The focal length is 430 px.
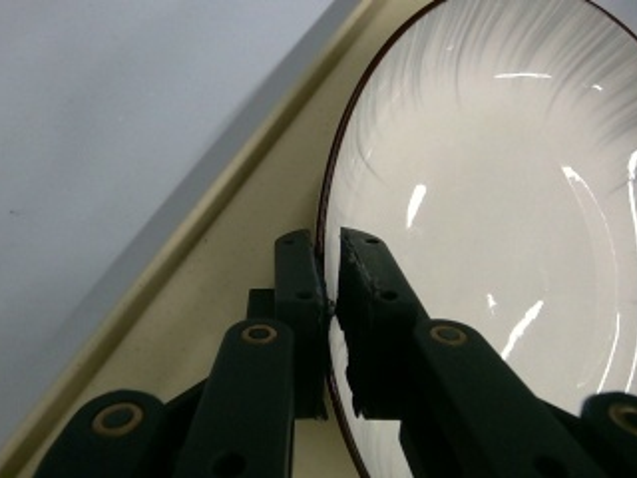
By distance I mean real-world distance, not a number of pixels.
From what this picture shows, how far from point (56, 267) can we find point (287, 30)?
10.7 centimetres

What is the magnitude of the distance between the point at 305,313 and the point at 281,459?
0.105 feet

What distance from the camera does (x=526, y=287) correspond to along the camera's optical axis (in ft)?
0.562

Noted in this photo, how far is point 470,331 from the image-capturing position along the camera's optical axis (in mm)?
74

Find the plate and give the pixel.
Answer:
(514, 228)

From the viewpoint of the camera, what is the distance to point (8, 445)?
96 mm

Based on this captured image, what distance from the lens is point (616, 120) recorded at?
0.182m

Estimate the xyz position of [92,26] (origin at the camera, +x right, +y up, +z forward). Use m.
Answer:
(-0.068, 0.064, 0.124)

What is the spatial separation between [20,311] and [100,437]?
7.8cm

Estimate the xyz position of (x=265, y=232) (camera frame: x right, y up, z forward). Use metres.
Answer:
(-0.017, 0.002, 0.135)

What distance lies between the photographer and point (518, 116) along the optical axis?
0.174 meters

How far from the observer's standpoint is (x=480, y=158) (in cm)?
16.7

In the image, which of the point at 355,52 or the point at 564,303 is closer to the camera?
the point at 355,52

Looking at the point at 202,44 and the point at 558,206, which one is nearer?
the point at 202,44

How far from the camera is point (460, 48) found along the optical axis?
15.1 centimetres

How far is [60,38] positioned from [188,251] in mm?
73

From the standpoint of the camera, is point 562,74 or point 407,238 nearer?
point 407,238

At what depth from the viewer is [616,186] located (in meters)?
0.188
